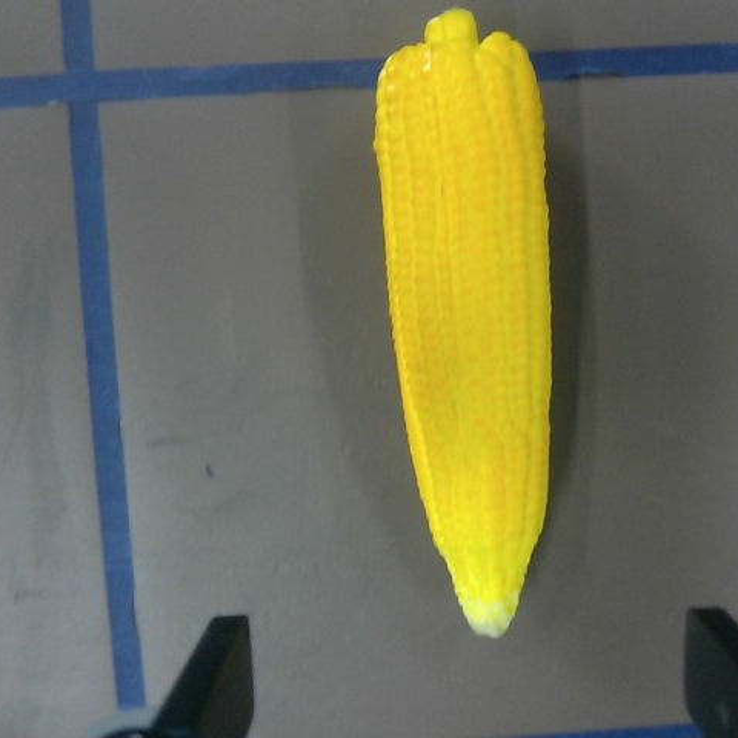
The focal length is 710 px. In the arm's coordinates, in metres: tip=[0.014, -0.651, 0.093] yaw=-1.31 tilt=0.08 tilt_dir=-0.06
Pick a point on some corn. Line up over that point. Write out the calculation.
Corn: pixel (460, 119)
Where the gripper would land: (446, 557)
Gap right in the picture ≈ 0.005 m
Gap up in the picture ≈ 0.128 m
Picture right, in the arm's axes = (cos(yaw), sin(yaw)) = (cos(-1.31), sin(-1.31)) = (0.258, -0.966)
Picture up, in the arm's axes = (-sin(yaw), cos(yaw)) = (0.966, 0.258)
Move = gap right × picture right + gap up × picture up = 0.005 × (0.258, -0.966) + 0.128 × (0.966, 0.258) = (0.125, 0.028) m
Goal = tip + move = (0.014, -0.651) + (0.125, 0.028) = (0.139, -0.623) m
Distance to move = √(0.125² + 0.028²) = 0.128 m
Lined up before moving (within 0.02 m)? 0.128 ≥ 0.02, so no
